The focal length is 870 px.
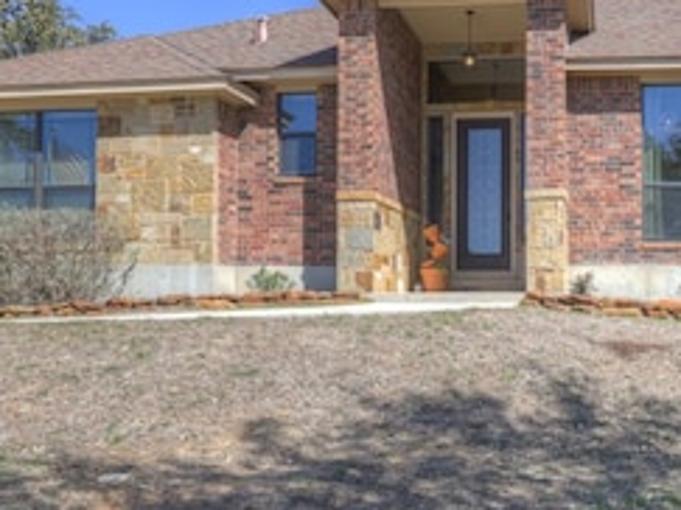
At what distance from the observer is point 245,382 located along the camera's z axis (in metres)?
6.64

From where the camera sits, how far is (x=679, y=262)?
11287 millimetres

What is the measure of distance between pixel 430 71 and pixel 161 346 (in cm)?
757

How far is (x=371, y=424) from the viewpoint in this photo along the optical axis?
18.6 ft

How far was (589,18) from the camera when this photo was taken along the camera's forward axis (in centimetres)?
1224

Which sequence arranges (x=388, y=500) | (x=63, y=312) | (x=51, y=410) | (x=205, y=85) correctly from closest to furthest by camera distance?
(x=388, y=500) < (x=51, y=410) < (x=63, y=312) < (x=205, y=85)

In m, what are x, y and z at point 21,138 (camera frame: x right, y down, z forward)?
(-4.62, -1.72, 14.96)

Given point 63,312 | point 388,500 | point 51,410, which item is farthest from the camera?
point 63,312

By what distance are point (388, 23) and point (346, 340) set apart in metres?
5.80

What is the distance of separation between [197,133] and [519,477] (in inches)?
393

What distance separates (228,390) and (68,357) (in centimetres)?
191

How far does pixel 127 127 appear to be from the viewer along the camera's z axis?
1409cm

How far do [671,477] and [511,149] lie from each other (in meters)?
9.42

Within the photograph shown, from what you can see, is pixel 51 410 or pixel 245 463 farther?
pixel 51 410

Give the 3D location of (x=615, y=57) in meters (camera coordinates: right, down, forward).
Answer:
(3.71, -2.71, 11.49)

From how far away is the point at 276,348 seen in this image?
7.56 m

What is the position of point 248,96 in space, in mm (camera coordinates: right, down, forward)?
(-1220, -2284, 13554)

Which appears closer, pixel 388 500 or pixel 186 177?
pixel 388 500

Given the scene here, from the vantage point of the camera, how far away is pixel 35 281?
1199 centimetres

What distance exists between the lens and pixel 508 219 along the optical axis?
43.7 ft

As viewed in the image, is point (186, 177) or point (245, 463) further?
point (186, 177)

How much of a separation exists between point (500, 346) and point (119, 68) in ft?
30.2

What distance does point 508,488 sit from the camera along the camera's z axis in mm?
4398
